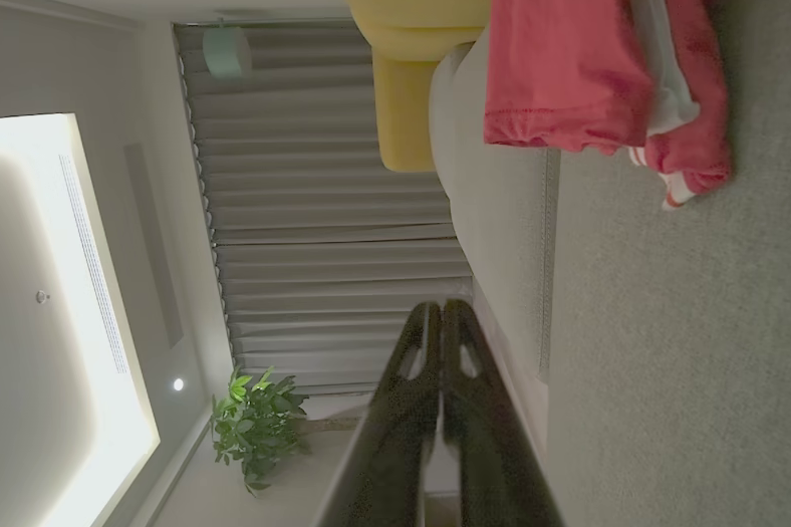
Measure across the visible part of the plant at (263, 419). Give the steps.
True size: about 70.9 cm
Opposite edges: (216, 461), (295, 392)
Apparent size = sqrt((295 - 216)^2 + (461 - 392)^2) = 105 px
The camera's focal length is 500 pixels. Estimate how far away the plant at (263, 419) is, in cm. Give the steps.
Distance from the camera = focal length * true size / apparent size = 500 * 70.9 / 105 = 337.6 cm
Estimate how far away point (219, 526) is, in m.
3.01
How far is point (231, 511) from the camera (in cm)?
311.8
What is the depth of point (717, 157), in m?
0.17
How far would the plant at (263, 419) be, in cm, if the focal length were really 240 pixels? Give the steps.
Distance from the camera = focal length * true size / apparent size = 240 * 70.9 / 105 = 162.1 cm
